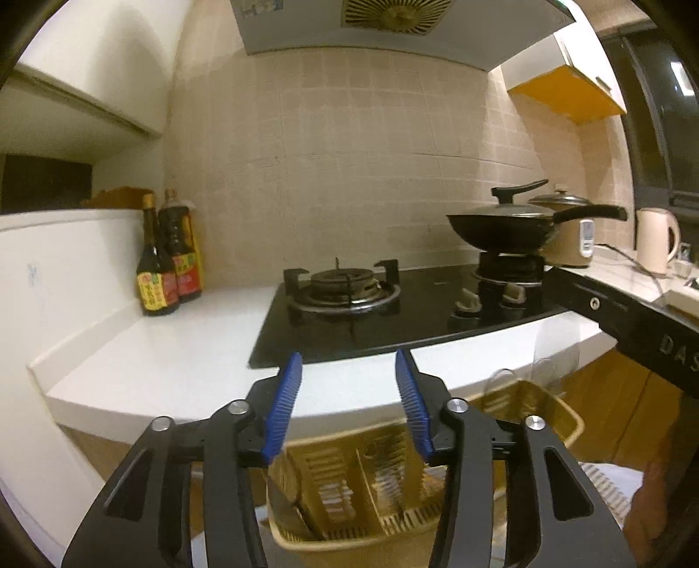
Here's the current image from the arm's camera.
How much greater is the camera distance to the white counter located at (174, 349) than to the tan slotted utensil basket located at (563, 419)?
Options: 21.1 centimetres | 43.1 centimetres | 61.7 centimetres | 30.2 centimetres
21.1 centimetres

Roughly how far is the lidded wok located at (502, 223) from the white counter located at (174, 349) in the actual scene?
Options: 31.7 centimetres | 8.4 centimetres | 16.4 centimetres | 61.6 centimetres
61.6 centimetres

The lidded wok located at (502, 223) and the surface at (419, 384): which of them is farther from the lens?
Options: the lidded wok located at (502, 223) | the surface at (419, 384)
the lidded wok located at (502, 223)

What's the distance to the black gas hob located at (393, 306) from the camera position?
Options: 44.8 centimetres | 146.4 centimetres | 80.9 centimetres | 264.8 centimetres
44.8 centimetres

